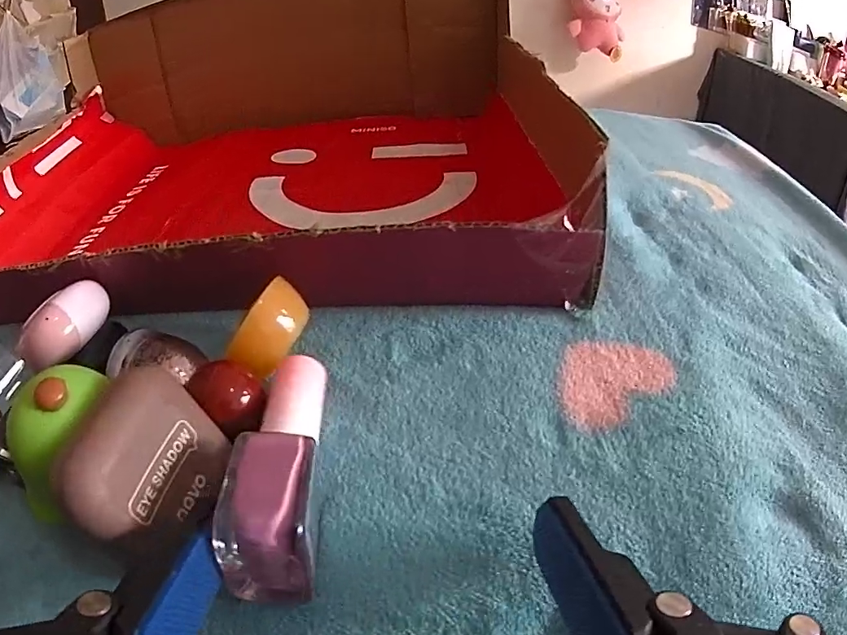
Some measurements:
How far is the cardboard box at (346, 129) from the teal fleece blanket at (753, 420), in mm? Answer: 346 mm
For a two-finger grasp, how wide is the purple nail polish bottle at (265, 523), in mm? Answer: 20 mm
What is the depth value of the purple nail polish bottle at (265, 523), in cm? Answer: 10.1 cm
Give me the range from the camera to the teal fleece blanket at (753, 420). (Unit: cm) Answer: 14.3 cm
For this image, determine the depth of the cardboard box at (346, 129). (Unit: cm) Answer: 36.4 cm
